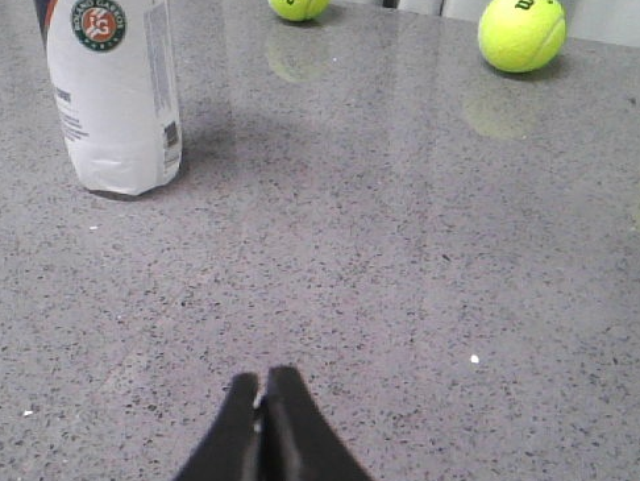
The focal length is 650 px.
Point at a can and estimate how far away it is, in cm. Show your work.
Pixel: (111, 66)
Edges: (48, 71), (173, 58)
Size in the image = sqrt((173 - 48)^2 + (71 - 58)^2) = 126 px
True size: about 7.0 cm
Depth = focal length * true size / size in the image = 650 * 7.0 / 126 = 36.1 cm
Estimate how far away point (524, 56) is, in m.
0.521
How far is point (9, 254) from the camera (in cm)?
37.5
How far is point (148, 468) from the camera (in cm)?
27.2
